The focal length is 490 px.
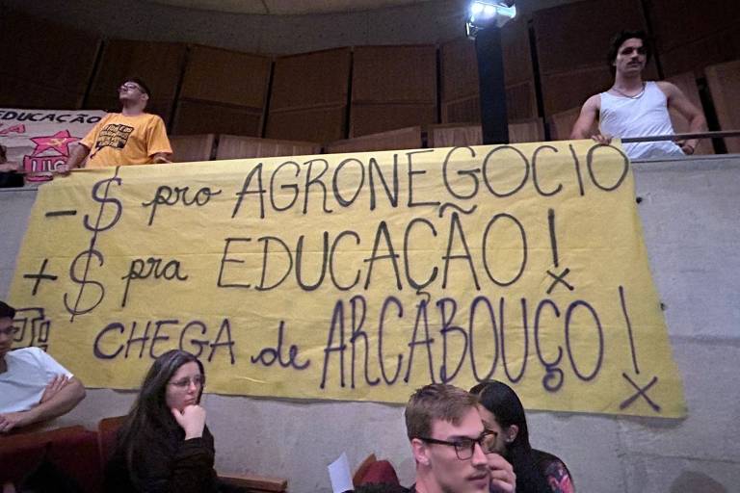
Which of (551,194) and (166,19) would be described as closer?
(551,194)

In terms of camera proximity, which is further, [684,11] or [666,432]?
[684,11]

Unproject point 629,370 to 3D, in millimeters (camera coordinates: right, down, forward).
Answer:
(1105, 527, 2084)

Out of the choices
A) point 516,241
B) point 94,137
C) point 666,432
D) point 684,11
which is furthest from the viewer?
point 684,11

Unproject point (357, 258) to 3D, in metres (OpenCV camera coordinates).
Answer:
(-0.06, 0.06, 2.53)

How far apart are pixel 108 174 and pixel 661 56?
224 inches

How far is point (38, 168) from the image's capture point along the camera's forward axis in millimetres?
5086

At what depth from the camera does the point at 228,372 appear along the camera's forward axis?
242 cm

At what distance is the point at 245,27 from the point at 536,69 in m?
4.37

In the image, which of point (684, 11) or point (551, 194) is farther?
point (684, 11)

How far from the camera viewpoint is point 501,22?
3656 mm

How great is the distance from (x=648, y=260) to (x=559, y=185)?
1.77 ft

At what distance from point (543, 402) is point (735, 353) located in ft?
2.73

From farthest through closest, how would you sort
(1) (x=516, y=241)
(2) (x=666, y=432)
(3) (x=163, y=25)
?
(3) (x=163, y=25) > (1) (x=516, y=241) > (2) (x=666, y=432)

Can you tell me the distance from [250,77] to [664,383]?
6248mm

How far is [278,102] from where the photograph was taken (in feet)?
21.7

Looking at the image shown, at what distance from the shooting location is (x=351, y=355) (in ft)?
7.69

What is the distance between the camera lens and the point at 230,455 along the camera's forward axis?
233cm

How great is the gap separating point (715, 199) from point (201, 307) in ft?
8.50

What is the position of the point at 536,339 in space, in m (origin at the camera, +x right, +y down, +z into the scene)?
(0.75, 0.42, 2.21)

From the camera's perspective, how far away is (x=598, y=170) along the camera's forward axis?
8.00 feet

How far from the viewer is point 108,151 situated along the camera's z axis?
3242 mm

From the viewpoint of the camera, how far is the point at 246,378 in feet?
7.85
